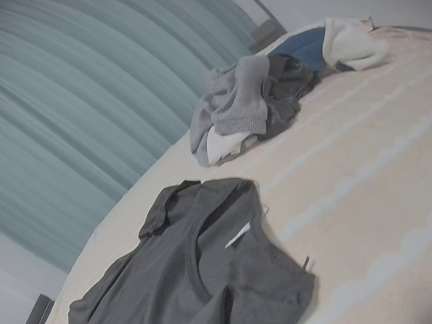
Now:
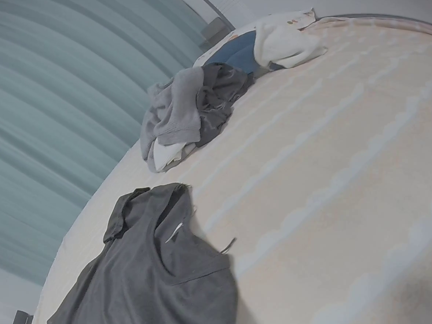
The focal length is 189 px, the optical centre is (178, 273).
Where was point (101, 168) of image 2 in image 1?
[140, 164]
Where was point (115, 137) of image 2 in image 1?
[158, 135]
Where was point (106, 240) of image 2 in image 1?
[142, 236]
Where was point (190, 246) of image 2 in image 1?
[263, 257]
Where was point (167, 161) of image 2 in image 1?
[222, 154]
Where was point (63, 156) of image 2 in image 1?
[104, 148]
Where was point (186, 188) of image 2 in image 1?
[252, 184]
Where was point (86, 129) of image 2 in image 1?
[129, 123]
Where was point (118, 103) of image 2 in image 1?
[164, 100]
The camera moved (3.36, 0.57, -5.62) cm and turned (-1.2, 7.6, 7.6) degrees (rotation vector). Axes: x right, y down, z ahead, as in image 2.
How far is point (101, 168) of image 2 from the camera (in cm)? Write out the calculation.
Same point in image 1: (140, 164)
Lens distortion: too large to triangulate
Depth by eye: about 143.5 cm
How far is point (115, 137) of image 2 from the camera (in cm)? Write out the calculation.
Same point in image 1: (158, 135)
Lens distortion: too large to triangulate
Depth by eye: about 127.2 cm
